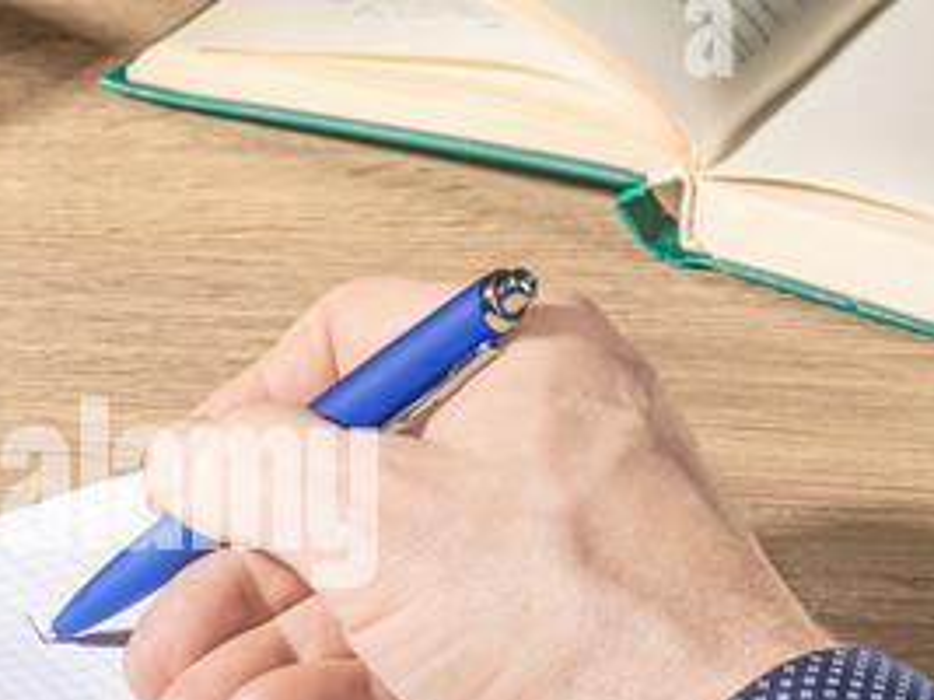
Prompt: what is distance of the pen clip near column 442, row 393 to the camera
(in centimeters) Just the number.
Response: 85

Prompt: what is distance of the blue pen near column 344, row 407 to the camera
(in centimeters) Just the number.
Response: 85

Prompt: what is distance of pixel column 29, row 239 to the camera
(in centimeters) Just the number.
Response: 105

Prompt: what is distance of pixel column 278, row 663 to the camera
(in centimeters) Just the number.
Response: 86

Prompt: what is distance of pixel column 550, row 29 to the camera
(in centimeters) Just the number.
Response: 106

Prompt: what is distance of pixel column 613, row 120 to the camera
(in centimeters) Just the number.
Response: 107

